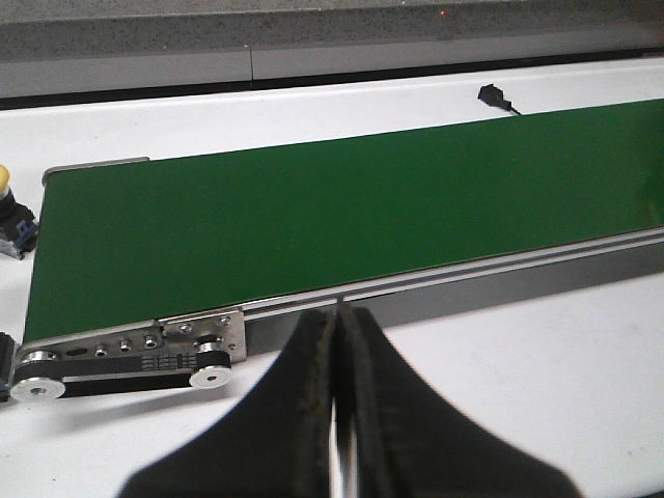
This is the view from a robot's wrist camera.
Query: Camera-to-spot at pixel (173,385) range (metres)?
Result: 0.329 m.
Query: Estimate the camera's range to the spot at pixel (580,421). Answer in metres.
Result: Somewhere near 0.359 m.
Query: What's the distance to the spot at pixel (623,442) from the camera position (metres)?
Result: Close to 0.351 m.
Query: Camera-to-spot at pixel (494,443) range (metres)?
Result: The depth is 0.066 m.
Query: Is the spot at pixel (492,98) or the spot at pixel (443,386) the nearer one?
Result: The spot at pixel (443,386).
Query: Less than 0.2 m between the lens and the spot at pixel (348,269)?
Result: no
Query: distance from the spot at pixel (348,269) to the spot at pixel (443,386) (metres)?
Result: 0.113 m
